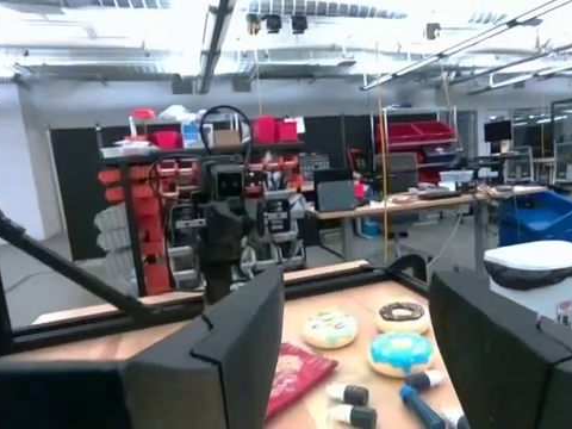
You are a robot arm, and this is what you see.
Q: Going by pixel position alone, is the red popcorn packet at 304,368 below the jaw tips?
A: Yes.
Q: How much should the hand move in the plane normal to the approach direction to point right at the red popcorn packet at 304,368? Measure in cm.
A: Move the gripper 2.8 centimetres to the left and 30.0 centimetres down.
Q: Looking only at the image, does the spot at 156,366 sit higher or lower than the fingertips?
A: The spot at 156,366 is lower in the image.
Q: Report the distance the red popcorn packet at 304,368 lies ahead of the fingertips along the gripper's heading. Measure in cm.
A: Looks like 29.8 centimetres.
